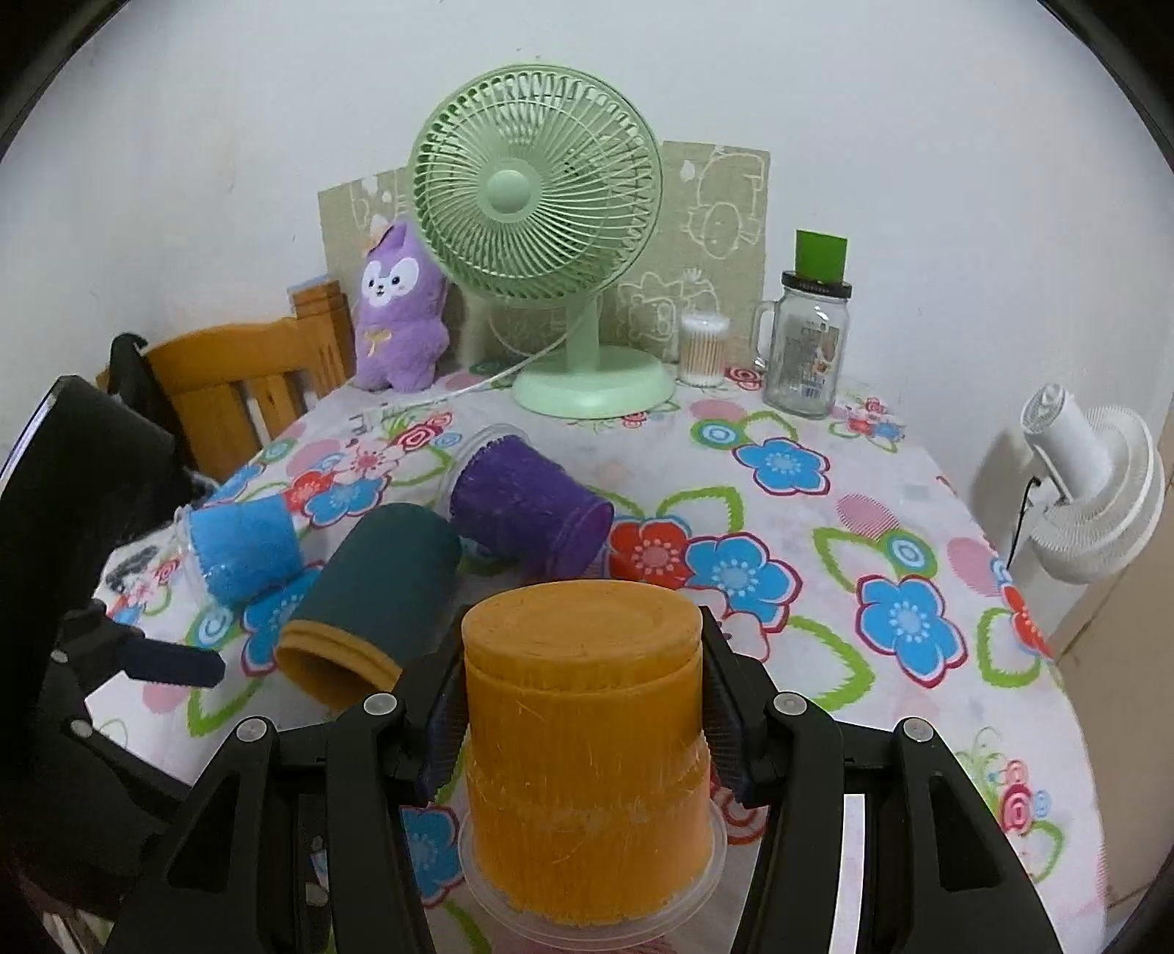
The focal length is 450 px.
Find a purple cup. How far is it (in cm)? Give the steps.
Position in the image: (511, 498)
Edges: (460, 461), (594, 559)
Apparent size = sqrt((594 - 460)^2 + (559 - 461)^2) = 166 px
Physical size ≈ 9.1 cm
Depth = focal length * physical size / apparent size = 450 * 9.1 / 166 = 24.7 cm
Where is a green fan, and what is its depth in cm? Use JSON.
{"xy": [536, 166], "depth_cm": 25.7}
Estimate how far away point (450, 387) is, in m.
0.51
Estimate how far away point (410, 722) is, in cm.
7.1
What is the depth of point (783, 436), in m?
0.39
